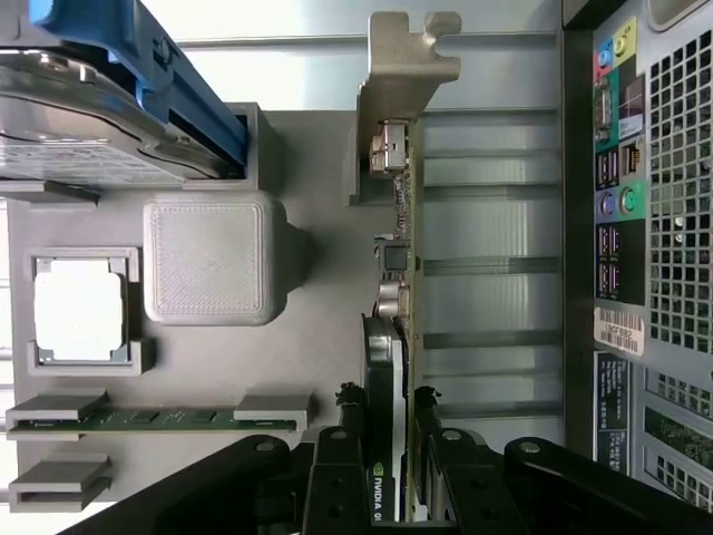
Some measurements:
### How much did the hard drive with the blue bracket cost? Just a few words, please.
Can't tell from the photo.

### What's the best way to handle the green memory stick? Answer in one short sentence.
Hold it by its edges and avoid touching the metal contacts.

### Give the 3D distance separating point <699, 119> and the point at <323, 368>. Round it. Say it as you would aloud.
Nineteen centimetres.

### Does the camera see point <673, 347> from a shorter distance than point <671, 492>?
Yep.

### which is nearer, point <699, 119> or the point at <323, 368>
Point <699, 119>.

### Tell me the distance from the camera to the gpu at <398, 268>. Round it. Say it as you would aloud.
Fifteen centimetres.

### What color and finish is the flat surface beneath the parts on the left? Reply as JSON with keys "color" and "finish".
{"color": "grey", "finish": "matte"}

